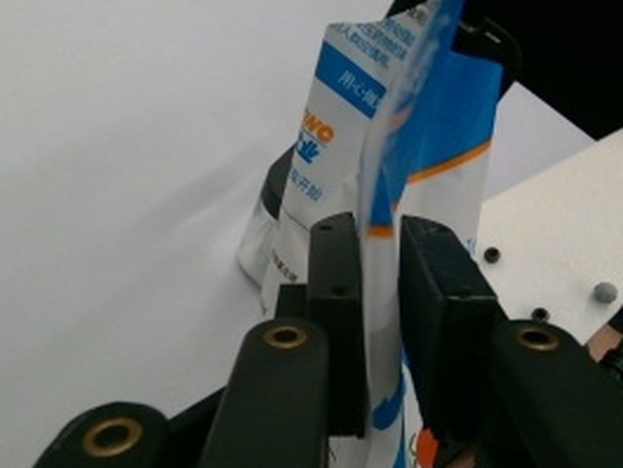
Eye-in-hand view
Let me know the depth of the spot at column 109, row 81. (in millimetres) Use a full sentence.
In camera coordinates, the spot at column 109, row 81 has a depth of 365 millimetres.

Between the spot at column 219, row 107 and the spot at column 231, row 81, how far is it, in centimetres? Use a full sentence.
The distance of the spot at column 231, row 81 from the spot at column 219, row 107 is about 3.3 centimetres.

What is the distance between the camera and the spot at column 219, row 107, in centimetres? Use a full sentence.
The range from the camera to the spot at column 219, row 107 is 38.6 centimetres.

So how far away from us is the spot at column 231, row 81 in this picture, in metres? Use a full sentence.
In camera coordinates, the spot at column 231, row 81 has a depth of 0.406 metres.

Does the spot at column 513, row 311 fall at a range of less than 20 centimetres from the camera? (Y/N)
Y.

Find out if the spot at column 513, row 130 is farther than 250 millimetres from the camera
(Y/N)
Y.

